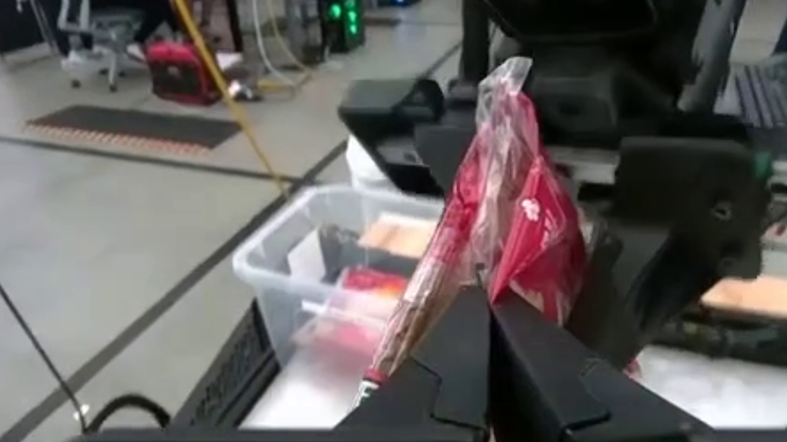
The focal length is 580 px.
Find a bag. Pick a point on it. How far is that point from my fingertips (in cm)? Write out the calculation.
Where the fingertips would meet: at (487, 321), depth ≈ 11.0 cm
Bag: at (178, 73), depth ≈ 390.2 cm
Ahead = object depth − fingertip depth = 390.2 − 11.0 = 379.2 cm
Right of the fingertips ≈ -175.3 cm
Down from the fingertips ≈ -102.1 cm
Straight-line distance = √(ahead² + right² + down²) = √(379.2² + (-175.3)² + (-102.1)²) = 430.1 cm
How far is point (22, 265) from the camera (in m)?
2.323
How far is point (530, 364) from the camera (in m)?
0.076
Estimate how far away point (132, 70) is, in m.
4.600
